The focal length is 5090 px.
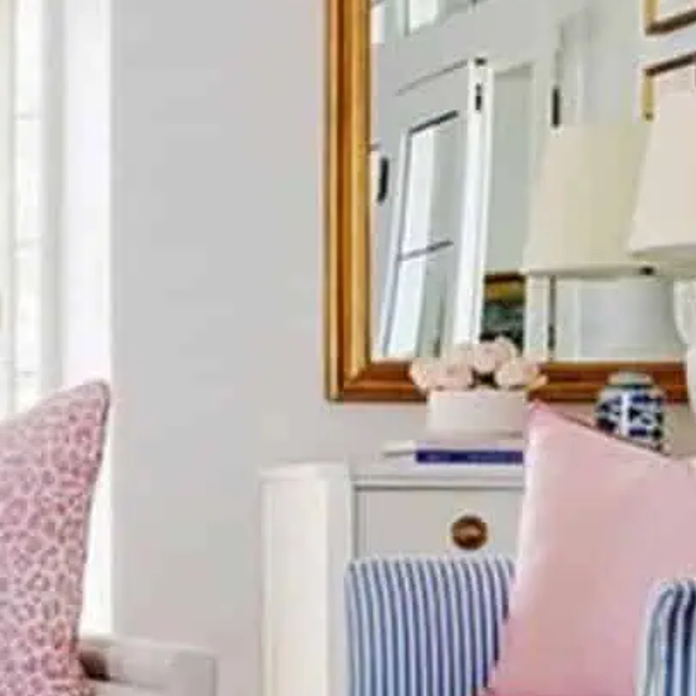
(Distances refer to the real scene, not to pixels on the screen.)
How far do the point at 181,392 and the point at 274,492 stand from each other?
0.26 m

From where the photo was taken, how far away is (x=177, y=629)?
8.73m

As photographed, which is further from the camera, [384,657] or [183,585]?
[183,585]

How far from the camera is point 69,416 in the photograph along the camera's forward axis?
711 centimetres

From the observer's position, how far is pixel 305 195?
8.80 metres

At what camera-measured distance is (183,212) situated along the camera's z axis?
877 centimetres

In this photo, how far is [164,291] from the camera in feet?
28.7

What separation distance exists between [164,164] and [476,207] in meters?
0.55

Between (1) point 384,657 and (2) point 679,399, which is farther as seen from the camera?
(2) point 679,399

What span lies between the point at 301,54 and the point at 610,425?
945mm

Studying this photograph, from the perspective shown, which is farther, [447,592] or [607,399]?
[607,399]

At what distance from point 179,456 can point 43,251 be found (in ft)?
2.36

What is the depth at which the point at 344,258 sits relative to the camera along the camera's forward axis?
8.78 m

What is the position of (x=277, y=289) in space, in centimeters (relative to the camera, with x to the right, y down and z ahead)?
(-12, -10, 879)

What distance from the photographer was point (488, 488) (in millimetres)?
8141

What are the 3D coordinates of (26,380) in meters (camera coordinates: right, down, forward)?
(-0.61, 0.06, 9.72)

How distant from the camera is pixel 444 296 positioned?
884 centimetres

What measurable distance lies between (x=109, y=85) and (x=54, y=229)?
0.56 meters

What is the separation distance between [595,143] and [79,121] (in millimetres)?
984

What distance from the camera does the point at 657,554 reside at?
6105 millimetres

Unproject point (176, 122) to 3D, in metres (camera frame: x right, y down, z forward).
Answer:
(-0.30, -0.39, 8.79)
